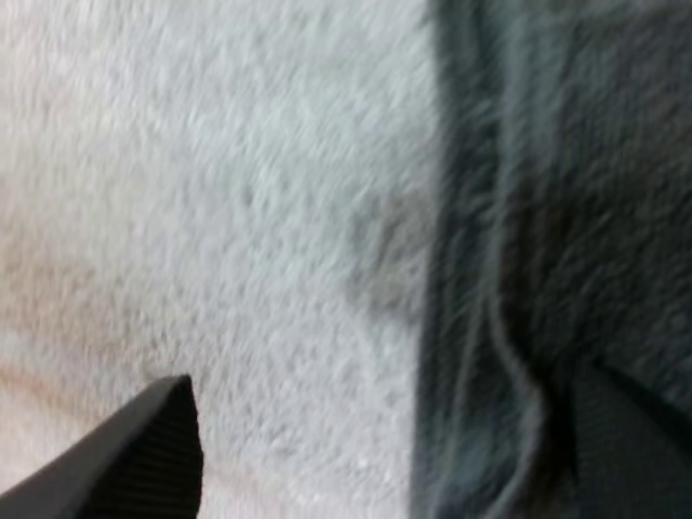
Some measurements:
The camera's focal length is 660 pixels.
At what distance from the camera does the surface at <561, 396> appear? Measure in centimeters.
14.9
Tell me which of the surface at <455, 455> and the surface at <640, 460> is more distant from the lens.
surface at <455, 455>
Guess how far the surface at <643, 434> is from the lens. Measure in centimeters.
10.5
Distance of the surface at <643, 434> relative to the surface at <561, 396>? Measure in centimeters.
4.4
